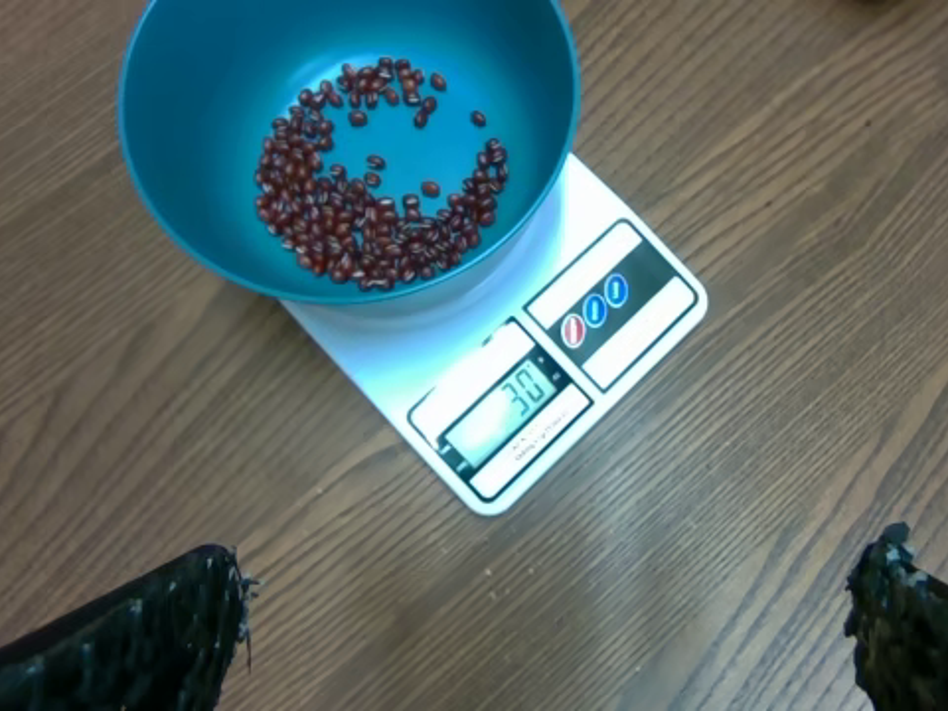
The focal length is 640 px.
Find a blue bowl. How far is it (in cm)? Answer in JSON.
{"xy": [226, 56], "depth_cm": 26.8}
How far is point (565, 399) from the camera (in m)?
0.298
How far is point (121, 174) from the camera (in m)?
0.334
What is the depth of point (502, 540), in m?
0.300
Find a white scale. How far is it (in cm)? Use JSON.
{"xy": [498, 358], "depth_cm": 29.7}
